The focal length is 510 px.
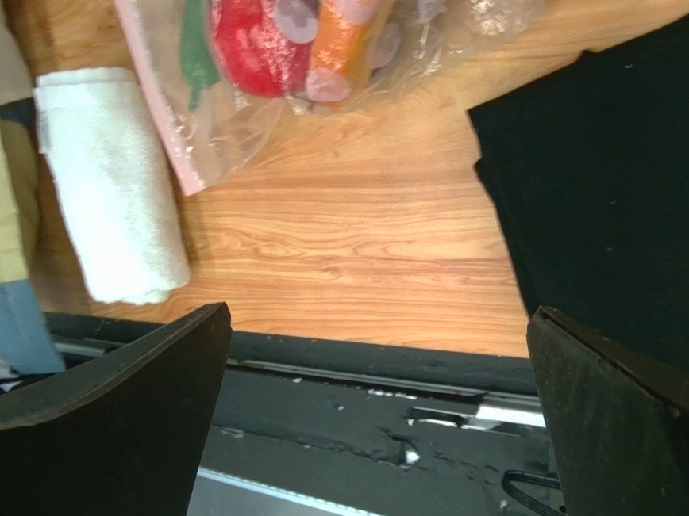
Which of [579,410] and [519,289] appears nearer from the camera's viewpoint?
[579,410]

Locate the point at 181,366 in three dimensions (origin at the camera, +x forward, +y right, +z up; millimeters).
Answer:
(118, -37, -25)

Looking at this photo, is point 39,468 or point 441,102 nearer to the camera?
point 39,468

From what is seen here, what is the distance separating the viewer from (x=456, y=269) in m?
0.345

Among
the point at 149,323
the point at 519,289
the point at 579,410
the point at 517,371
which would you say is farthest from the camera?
the point at 149,323

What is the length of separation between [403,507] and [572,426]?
349 mm

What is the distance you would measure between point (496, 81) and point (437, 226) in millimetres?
99

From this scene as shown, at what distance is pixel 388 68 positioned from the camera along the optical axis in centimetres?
29.3

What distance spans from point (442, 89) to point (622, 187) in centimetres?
12.3

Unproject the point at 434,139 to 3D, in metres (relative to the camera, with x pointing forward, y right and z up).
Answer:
(0.328, 0.059, 0.077)

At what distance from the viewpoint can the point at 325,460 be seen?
44.7cm

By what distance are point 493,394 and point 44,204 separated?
1.608ft

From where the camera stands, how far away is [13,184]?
480 mm

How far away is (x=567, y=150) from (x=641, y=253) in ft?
0.227

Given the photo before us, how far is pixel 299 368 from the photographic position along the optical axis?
44.2 cm

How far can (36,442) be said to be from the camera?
0.071 meters

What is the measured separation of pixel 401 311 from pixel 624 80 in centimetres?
20.5

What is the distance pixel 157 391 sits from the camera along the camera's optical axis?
0.106m

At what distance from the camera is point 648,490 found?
0.079m

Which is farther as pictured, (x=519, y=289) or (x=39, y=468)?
(x=519, y=289)

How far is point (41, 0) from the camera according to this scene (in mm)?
474

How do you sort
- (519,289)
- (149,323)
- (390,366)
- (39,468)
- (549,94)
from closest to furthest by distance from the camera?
(39,468), (549,94), (519,289), (390,366), (149,323)

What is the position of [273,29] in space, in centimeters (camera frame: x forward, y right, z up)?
(28.1, -3.8, 12.5)
